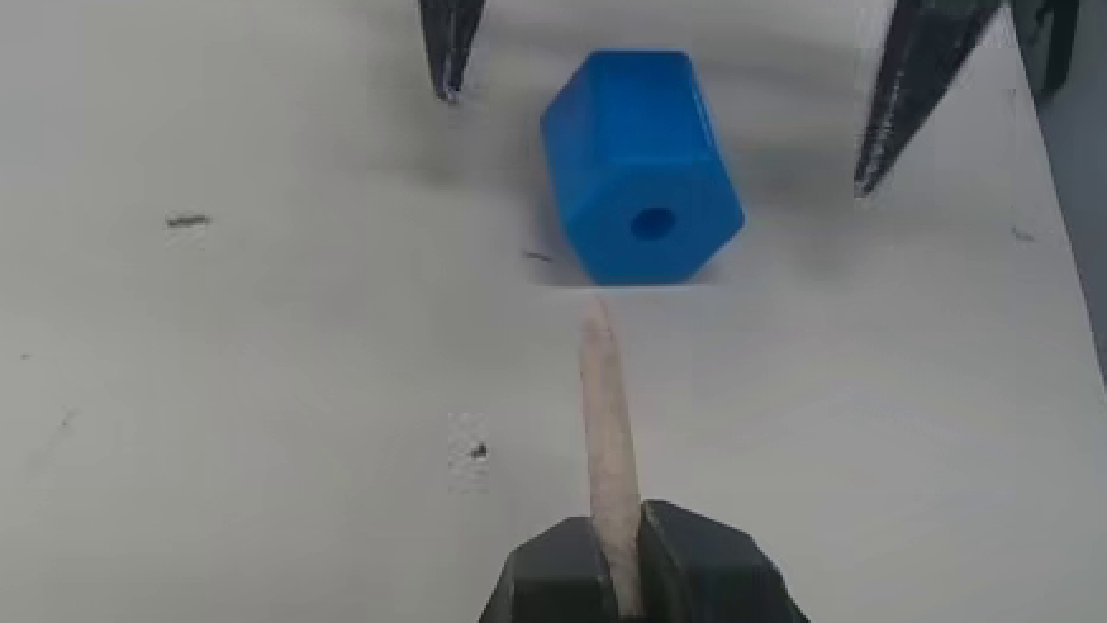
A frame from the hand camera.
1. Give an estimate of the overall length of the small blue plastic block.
Roughly 1.6 in
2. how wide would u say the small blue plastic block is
Roughly 1.1 in
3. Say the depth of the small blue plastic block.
Roughly 6.2 in
